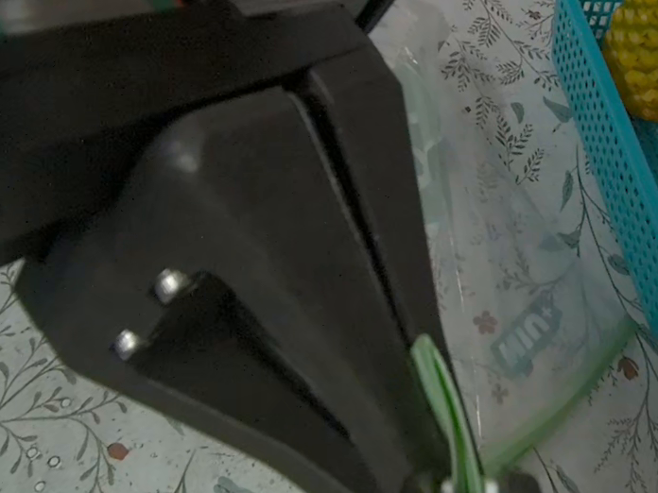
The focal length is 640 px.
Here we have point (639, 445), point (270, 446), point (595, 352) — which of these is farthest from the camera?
point (595, 352)

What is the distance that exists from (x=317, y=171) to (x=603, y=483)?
381mm

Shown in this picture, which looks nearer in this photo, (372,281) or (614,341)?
(372,281)

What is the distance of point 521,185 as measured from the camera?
50.0 centimetres

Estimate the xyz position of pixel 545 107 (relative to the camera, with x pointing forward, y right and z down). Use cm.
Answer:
(54.0, 19.6, -11.7)

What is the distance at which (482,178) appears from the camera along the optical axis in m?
0.503

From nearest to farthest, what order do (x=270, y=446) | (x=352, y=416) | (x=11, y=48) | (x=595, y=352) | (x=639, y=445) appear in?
(x=11, y=48)
(x=352, y=416)
(x=270, y=446)
(x=639, y=445)
(x=595, y=352)

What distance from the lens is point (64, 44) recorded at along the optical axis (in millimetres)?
88

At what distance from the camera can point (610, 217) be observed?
1.566 feet

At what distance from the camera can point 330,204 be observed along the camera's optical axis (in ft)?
0.321

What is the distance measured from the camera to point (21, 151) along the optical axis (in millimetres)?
79

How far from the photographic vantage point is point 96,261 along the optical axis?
4.20 inches

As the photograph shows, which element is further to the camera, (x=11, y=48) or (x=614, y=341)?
(x=614, y=341)

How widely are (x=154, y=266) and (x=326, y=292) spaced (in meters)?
0.025

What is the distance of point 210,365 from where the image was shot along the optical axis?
0.125 m

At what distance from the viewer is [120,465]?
0.406m

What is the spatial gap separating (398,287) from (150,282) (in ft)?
0.120

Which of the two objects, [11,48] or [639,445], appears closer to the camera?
[11,48]

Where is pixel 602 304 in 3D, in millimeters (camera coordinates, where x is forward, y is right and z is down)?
(451, 205, 41)

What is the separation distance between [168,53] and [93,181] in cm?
1.9

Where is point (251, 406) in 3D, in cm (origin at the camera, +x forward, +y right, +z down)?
(12.5, -1.2, 2.6)

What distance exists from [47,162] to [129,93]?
0.013 meters

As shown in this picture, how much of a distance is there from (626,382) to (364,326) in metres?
0.393
